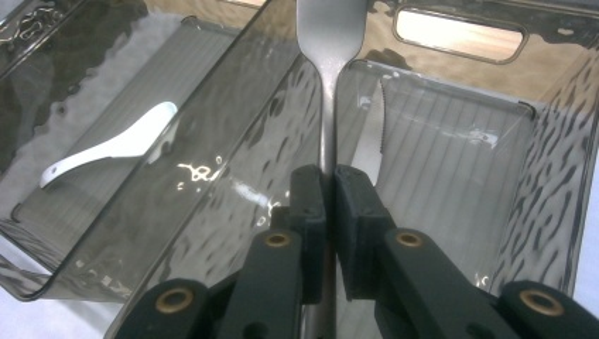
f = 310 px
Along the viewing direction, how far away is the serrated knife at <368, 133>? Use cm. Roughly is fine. 24 centimetres.
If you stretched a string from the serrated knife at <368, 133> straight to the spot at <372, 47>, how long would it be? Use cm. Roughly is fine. 8 centimetres.
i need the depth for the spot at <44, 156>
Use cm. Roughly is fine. 26 centimetres.
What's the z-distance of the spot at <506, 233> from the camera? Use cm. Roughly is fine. 19 centimetres.
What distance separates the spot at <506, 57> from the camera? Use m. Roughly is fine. 0.21 metres.
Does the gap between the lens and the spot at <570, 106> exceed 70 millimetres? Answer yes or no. Yes.
